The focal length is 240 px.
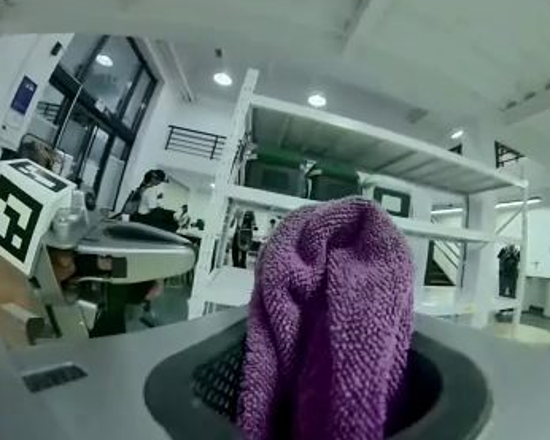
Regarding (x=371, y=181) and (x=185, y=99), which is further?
(x=185, y=99)

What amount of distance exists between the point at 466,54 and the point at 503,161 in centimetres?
350.9

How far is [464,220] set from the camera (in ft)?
5.714

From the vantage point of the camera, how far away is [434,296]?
1.335 metres

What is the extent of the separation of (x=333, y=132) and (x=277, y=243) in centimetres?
120.2

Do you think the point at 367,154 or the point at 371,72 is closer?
the point at 367,154

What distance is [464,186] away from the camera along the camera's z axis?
4.998 ft

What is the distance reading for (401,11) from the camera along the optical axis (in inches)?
45.01

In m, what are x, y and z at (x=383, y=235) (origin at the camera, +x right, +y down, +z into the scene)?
(0.036, 0.006, 0.075)

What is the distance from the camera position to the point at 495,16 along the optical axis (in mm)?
840

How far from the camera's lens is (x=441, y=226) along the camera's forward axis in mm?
1067

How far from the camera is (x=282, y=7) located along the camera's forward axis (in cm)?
140.2

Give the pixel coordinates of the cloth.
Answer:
(329, 353)

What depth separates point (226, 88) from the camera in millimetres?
6095

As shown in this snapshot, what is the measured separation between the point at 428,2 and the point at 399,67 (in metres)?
0.658

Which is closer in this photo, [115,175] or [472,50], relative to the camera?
[472,50]

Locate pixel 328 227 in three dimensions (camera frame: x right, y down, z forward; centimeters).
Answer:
(1.9, 0.3, 8.5)

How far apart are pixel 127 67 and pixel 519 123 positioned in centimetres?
720.8
